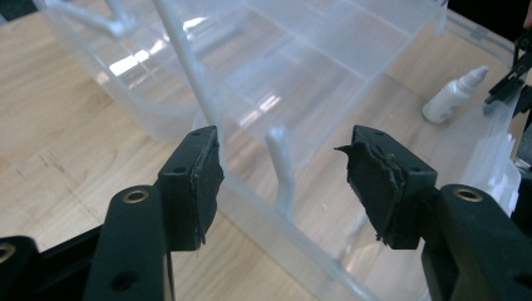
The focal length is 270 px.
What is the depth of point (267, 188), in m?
0.278
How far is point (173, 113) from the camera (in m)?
0.296
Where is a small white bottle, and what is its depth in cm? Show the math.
Position in the image: (453, 95)
Opposite edges: (448, 84), (465, 102)
Size in pixels = √((465 − 448)² + (102 − 84)²) = 25 px
Physical size ≈ 2.9 cm
Distance from the camera = focal length × physical size ÷ size in pixels = 270 × 2.9 ÷ 25 = 31.3 cm
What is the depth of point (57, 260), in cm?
6.3
